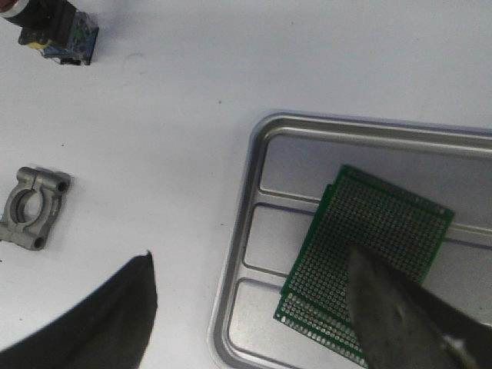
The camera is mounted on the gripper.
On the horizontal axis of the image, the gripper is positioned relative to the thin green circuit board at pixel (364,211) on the left.
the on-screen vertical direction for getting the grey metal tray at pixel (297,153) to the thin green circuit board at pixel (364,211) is down
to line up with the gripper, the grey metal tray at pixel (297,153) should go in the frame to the left.
